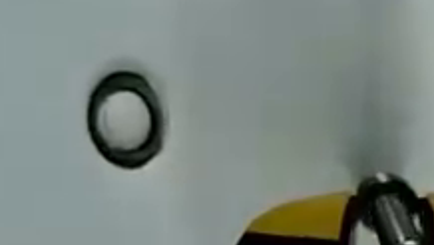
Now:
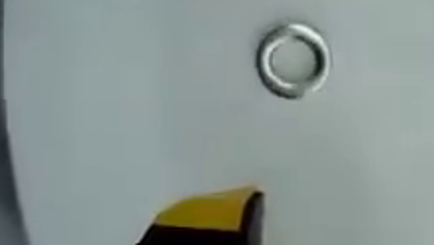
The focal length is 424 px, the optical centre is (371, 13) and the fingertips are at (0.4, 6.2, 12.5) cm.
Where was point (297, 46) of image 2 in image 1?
[133, 104]
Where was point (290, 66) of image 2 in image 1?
[123, 128]
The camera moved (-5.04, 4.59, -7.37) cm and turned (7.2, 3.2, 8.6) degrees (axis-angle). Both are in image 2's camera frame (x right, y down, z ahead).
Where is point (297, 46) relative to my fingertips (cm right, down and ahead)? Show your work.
Same point in image 1: (133, 104)
Lens distortion: too large to triangulate
Estimated depth ≈ 19.7 cm
Right of the camera = (x − centre x) × depth / focal length = (297 − 371) × 19.7 / 424 = -3.4 cm
Down from the camera = (y − centre y) × depth / focal length = (46 − 13) × 19.7 / 424 = 1.5 cm
From the fingertips = (right, down, depth) − fingertips = (-3.4, 1.5, 19.7) − (0.4, 6.2, 12.5) = (-3.8, -4.7, 7.2) cm
If I closed now, would that point be between the fingertips? no
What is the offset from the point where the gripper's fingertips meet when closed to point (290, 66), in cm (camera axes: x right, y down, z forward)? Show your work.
Same point in image 1: (123, 128)
Lens distortion: too large to triangulate
Estimated depth ≈ 19.3 cm
Right of the camera = (x − centre x) × depth / focal length = (290 − 371) × 19.3 / 424 = -3.7 cm
Down from the camera = (y − centre y) × depth / focal length = (66 − 13) × 19.3 / 424 = 2.4 cm
From the fingertips = (right, down, depth) − fingertips = (-3.7, 2.4, 19.3) − (0.4, 6.2, 12.5) = (-4.1, -3.8, 6.8) cm
If I closed now, would that point be between the fingertips? no
